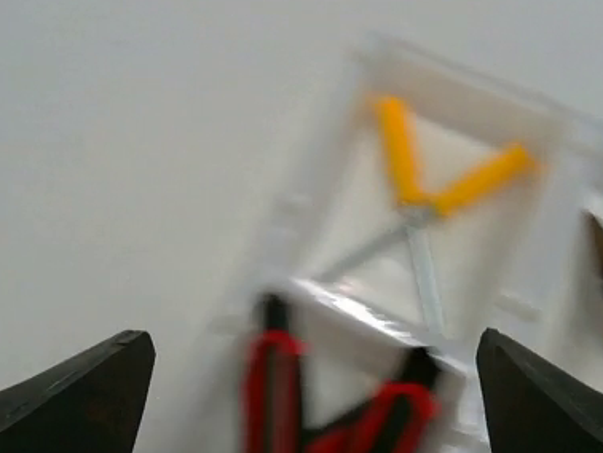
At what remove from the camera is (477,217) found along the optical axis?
0.365 m

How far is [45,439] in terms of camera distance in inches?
3.86

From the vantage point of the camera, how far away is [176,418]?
33.1cm

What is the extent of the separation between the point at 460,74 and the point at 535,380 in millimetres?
281

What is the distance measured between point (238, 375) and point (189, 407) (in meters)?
0.031

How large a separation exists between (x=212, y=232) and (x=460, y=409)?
182mm

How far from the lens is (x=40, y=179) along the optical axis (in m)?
0.384

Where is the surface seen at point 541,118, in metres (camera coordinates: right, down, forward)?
(0.134, -0.060, 0.346)

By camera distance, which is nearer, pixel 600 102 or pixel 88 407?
pixel 88 407

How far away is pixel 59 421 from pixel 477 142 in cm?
32.9

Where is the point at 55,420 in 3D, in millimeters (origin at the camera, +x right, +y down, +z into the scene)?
(-40, 31, 101)

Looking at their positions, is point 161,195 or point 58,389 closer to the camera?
point 58,389

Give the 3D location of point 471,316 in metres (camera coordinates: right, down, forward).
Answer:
(0.095, 0.050, 0.341)

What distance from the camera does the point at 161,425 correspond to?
1.081 feet

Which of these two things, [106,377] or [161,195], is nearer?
[106,377]

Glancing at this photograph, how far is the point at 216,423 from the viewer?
32.9 cm

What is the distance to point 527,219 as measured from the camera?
0.289 metres

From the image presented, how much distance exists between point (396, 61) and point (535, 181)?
0.349 feet

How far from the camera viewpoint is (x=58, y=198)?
379 mm

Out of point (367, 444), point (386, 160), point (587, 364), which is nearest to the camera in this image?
point (367, 444)

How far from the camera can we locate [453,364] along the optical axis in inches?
10.04

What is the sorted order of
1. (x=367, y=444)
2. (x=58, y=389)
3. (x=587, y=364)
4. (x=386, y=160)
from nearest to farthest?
(x=58, y=389), (x=367, y=444), (x=587, y=364), (x=386, y=160)

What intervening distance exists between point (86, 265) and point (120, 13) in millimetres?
173
